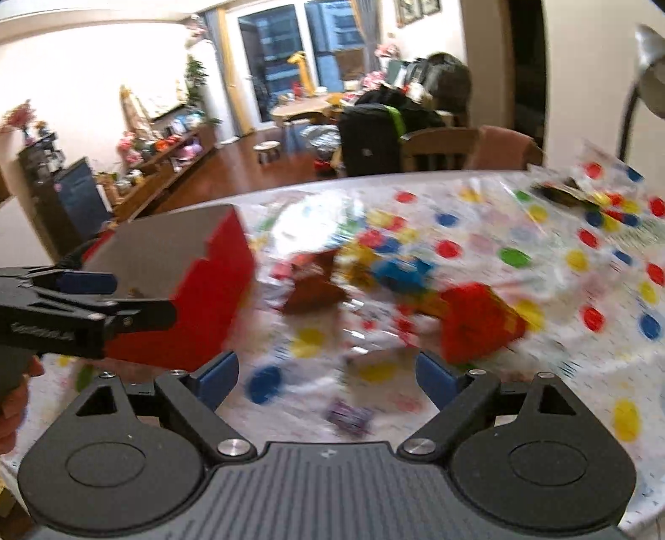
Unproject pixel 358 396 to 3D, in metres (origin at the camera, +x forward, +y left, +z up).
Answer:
(0.291, -0.026, -0.123)

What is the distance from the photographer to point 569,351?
10.68 inches

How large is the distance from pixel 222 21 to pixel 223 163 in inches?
96.16

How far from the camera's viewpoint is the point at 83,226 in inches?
71.37

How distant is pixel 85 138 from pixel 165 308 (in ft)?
10.375

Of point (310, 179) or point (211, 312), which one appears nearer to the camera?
point (211, 312)

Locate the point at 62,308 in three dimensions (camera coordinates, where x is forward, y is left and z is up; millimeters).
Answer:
(107, 126, -17)

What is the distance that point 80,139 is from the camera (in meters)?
2.015

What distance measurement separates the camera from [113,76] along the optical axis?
7.509ft

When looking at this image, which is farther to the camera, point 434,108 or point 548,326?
point 434,108

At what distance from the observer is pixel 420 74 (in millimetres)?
1956

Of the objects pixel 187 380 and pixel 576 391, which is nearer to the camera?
pixel 187 380

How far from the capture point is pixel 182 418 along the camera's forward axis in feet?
0.206

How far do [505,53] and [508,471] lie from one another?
2372 millimetres

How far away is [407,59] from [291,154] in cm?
200.8

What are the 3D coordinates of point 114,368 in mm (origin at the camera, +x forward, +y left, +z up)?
(355, 309, -137)

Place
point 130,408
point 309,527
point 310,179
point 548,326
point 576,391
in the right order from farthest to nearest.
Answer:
1. point 310,179
2. point 548,326
3. point 576,391
4. point 130,408
5. point 309,527

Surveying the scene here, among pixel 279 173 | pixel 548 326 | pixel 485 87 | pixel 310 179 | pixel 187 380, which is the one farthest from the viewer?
pixel 279 173

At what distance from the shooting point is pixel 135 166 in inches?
107.48

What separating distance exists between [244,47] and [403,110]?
3752 millimetres

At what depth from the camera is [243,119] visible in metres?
4.478

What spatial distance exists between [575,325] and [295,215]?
501 mm

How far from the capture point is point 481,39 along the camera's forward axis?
148.4 centimetres
